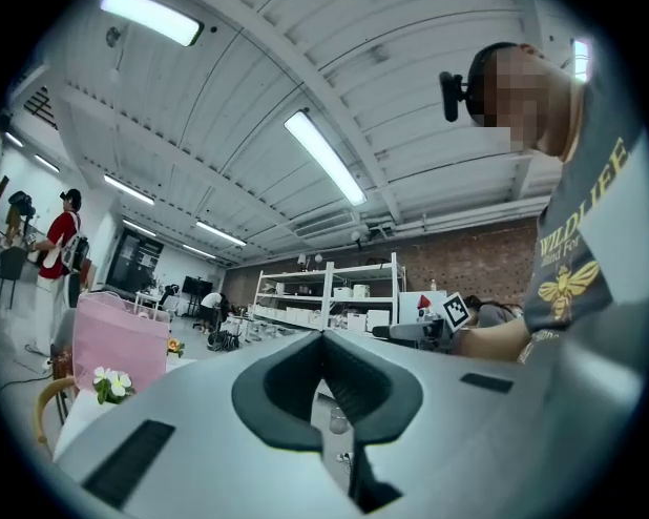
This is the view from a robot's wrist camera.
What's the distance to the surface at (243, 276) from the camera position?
About 217.4 in.
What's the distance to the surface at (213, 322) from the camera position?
About 177.5 in.
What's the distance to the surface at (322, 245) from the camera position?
About 135.5 in.
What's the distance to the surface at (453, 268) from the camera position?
About 79.7 in.
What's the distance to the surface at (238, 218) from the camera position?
About 129.9 in.
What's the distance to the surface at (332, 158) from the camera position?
About 53.1 in.
